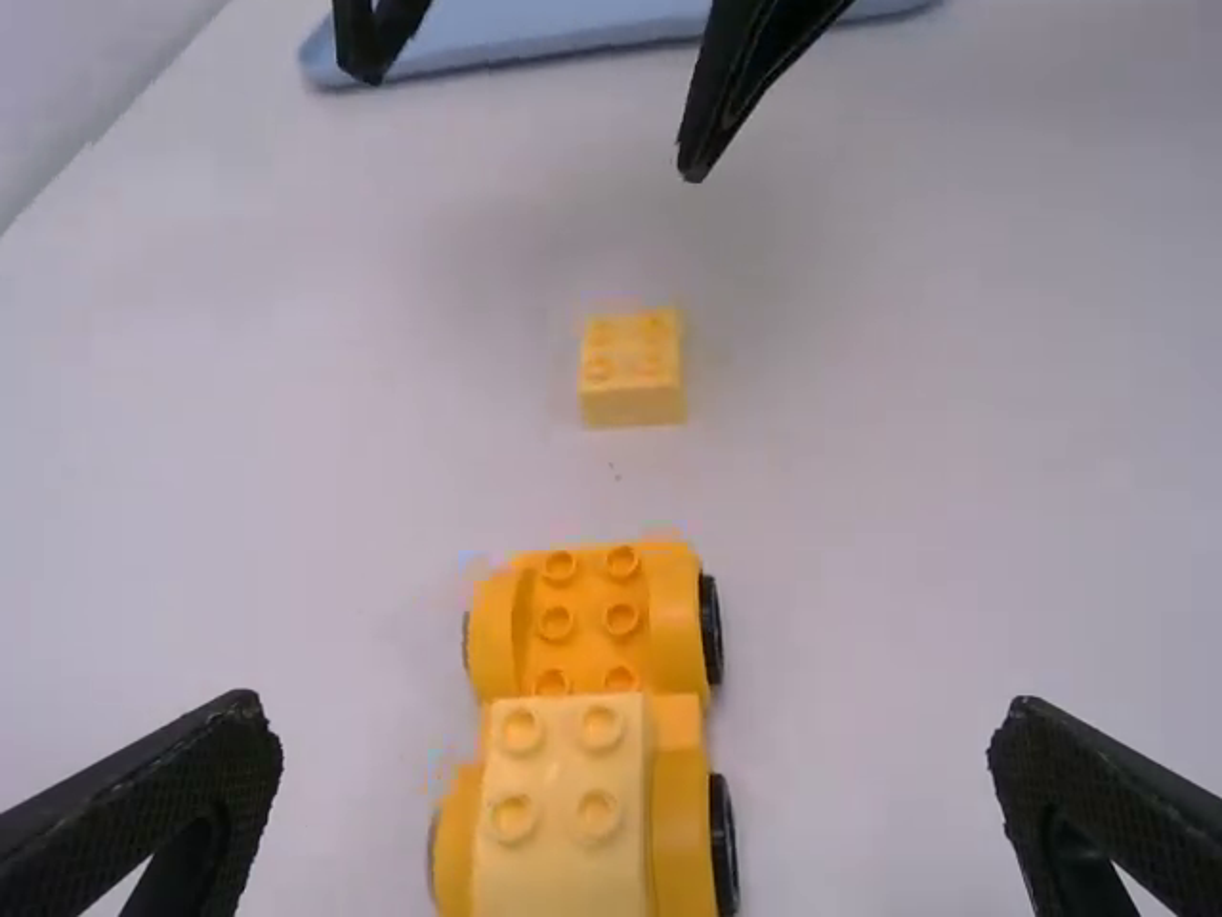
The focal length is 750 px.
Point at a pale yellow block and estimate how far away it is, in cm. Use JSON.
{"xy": [562, 826], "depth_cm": 13.7}
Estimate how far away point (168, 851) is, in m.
0.08
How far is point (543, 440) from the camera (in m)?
0.25
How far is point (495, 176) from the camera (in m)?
0.36
